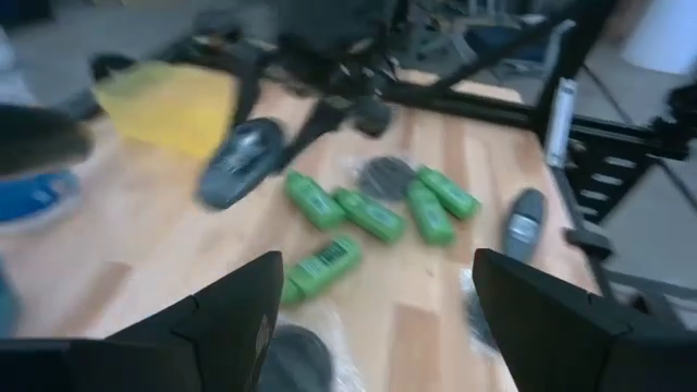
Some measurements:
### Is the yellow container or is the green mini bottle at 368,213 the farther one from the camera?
the yellow container

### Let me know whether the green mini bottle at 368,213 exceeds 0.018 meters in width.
yep

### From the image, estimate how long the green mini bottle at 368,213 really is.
approximately 0.101 meters

